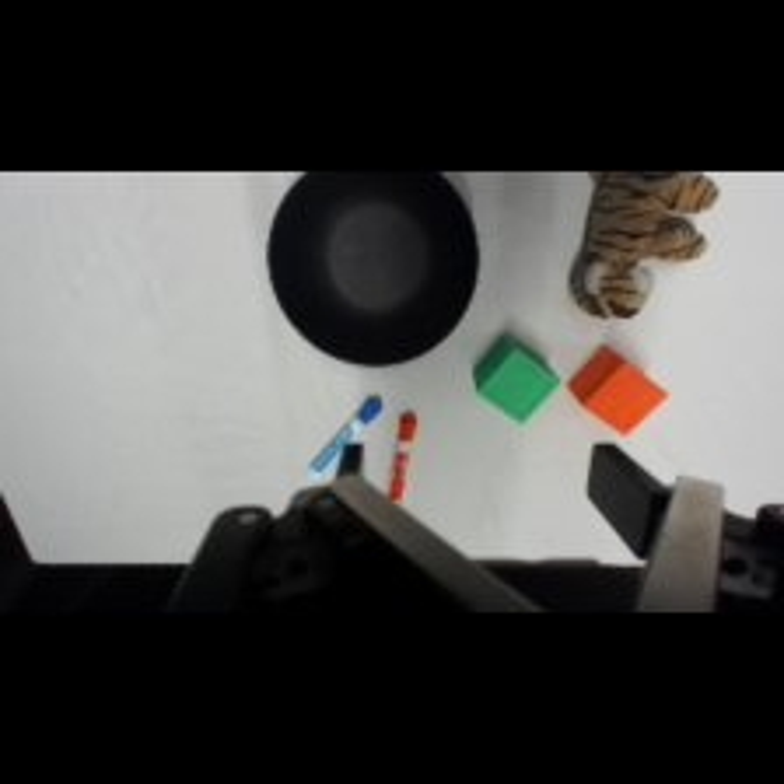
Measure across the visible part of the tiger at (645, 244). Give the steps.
True size ≈ 9.1 cm
Endpoints: (587, 232), (696, 256)
Size in the image = √((696 - 587)² + (256 - 232)²) = 112 px
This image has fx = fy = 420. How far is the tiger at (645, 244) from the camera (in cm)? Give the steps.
Distance = focal length · true size / size in the image = 420 · 9.1 / 112 = 34.1 cm
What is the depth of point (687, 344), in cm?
41.8
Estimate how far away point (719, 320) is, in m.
0.407
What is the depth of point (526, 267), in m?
0.398
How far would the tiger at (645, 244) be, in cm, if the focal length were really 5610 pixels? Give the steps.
Distance = focal length · true size / size in the image = 5610 · 9.1 / 112 = 455.8 cm
